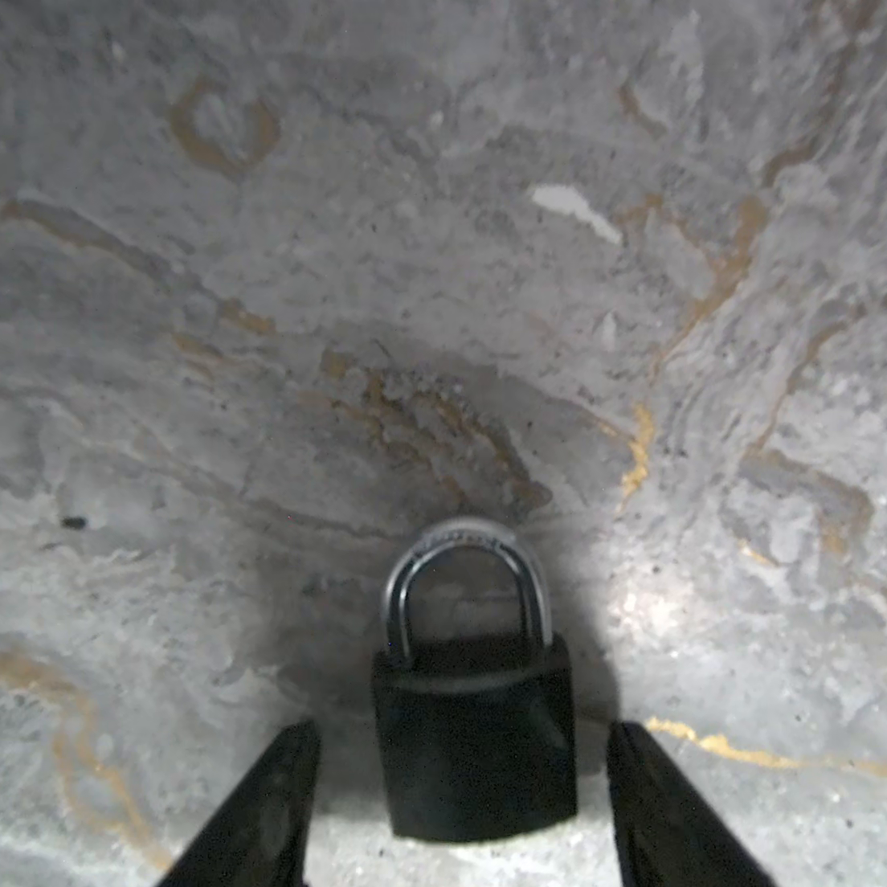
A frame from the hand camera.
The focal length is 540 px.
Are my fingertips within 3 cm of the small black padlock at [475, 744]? Yes.
